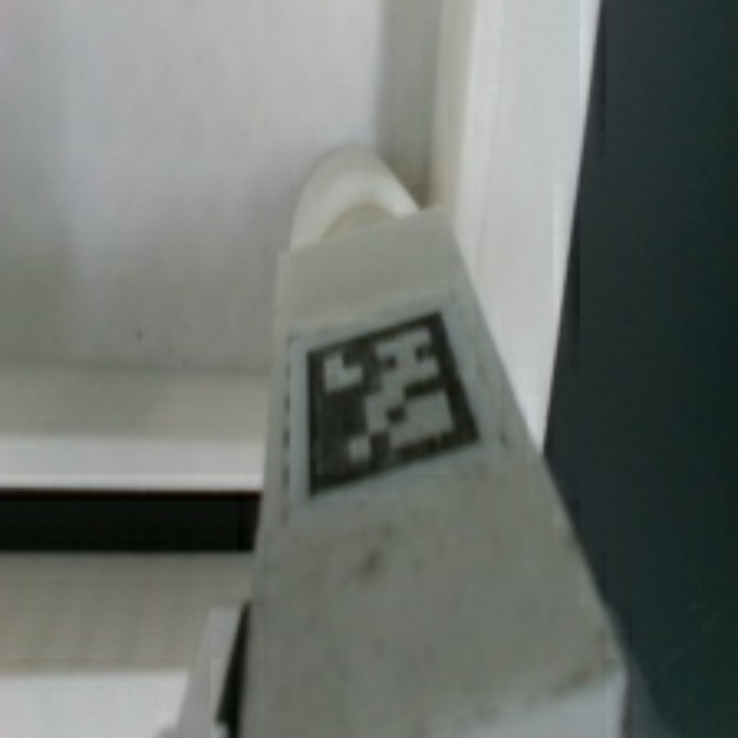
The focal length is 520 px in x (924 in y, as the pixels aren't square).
What depth does the camera see the spot at pixel (70, 650) at? Answer in mm. Return JSON.

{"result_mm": 118}

Say how far the spot at pixel (74, 495) is from the spot at pixel (462, 77). Answer in mm. Return JSON.

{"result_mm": 113}

How far is the spot at pixel (70, 650) located from the spot at pixel (558, 80)? Answer in mm. Return JSON.

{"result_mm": 129}

What's the distance to the spot at pixel (54, 301) from the camera position? Answer in mm. Return JSON.

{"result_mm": 126}

Can you tell how far the spot at pixel (84, 265) is from the camera? Answer in mm. Return JSON.

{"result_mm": 126}

